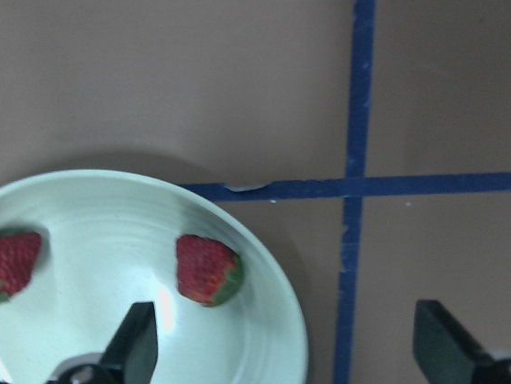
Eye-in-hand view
fingertip distance (the plate at (230, 371)):
9.6 cm
